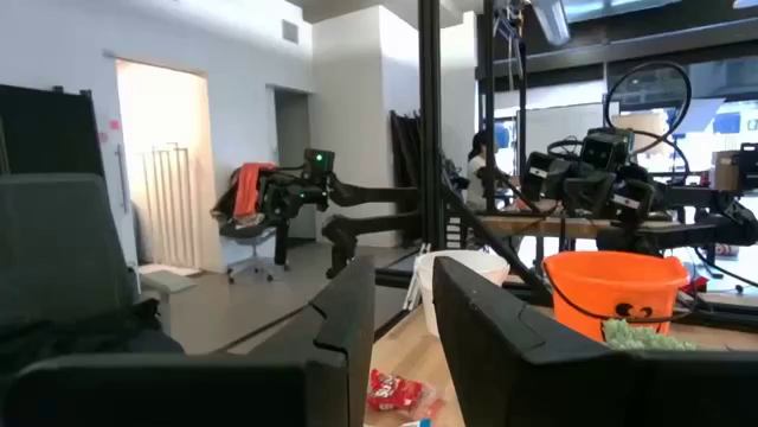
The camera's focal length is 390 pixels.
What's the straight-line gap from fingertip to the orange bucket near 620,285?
around 0.425 m

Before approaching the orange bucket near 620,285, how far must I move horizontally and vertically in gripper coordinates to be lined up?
right: 0.264 m, down: 0.175 m

